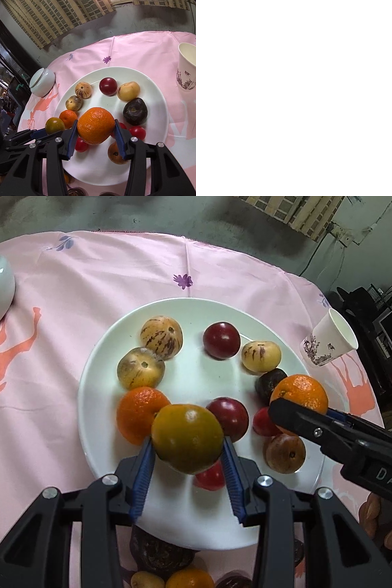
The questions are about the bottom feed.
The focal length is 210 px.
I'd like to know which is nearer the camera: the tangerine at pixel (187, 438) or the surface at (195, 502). the tangerine at pixel (187, 438)
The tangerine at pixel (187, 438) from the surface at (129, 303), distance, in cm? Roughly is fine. 20 centimeters
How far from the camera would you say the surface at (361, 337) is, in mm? 877 millimeters
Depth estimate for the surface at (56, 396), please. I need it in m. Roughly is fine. 0.16 meters
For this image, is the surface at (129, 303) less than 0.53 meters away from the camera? yes
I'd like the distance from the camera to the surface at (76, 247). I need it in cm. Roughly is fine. 24 centimeters
